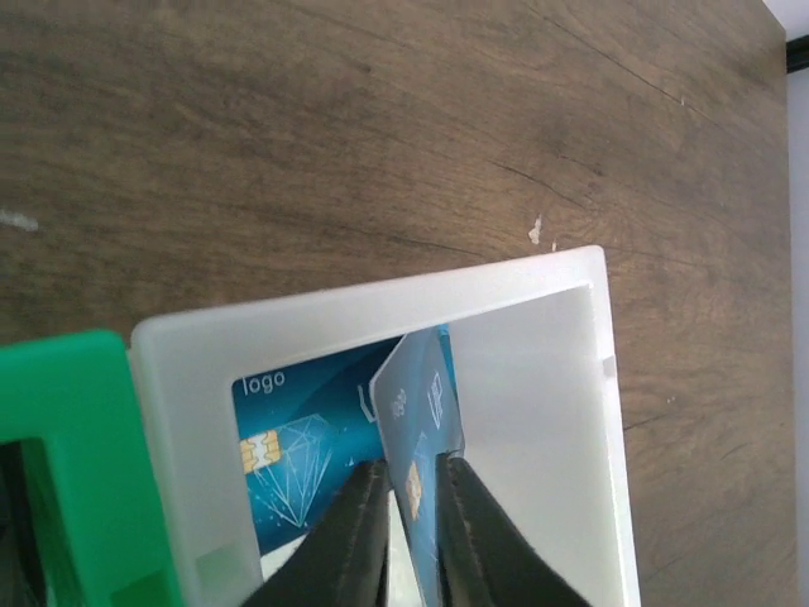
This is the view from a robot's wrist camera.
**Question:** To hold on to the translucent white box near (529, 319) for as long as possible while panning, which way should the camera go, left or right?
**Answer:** right

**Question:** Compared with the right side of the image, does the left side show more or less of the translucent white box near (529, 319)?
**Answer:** less

